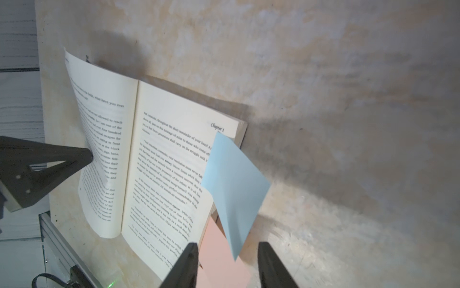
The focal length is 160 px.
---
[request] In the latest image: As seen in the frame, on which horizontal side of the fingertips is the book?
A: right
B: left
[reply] B
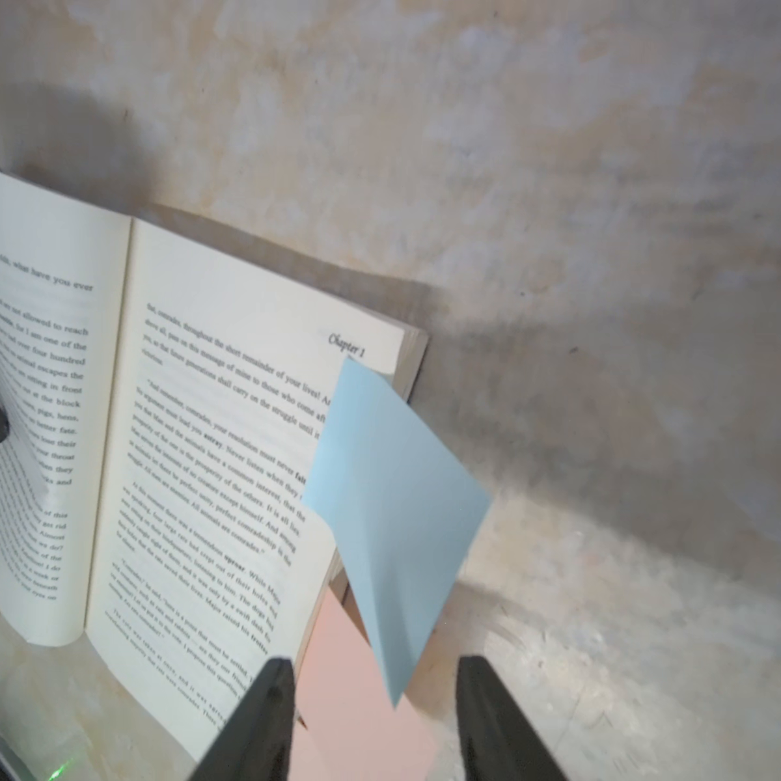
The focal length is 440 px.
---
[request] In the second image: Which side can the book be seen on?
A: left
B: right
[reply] A
